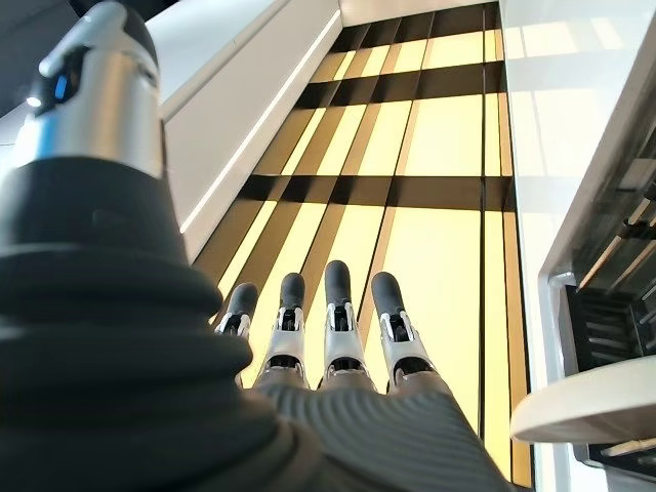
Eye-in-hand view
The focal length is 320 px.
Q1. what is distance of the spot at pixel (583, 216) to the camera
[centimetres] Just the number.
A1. 40.2

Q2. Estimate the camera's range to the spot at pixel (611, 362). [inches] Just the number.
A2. 15.4

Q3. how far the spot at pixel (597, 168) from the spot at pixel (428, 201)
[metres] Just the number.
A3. 0.551

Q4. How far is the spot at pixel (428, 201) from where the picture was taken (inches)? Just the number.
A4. 35.1

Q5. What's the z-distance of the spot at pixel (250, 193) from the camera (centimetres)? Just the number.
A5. 108.7

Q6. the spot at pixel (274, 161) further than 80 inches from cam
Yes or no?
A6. no

